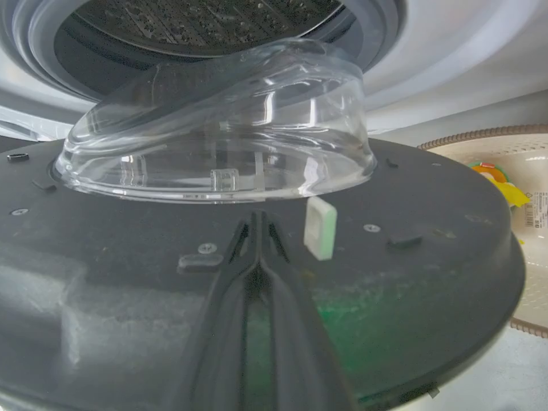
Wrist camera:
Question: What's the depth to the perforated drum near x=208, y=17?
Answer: About 15.6 inches from the camera.

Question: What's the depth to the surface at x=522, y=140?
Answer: About 14.5 inches from the camera.

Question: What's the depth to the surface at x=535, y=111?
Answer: About 15.9 inches from the camera.

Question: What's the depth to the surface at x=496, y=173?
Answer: About 16.9 inches from the camera.

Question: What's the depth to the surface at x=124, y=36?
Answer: About 13.1 inches from the camera.

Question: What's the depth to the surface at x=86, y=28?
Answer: About 10.9 inches from the camera.

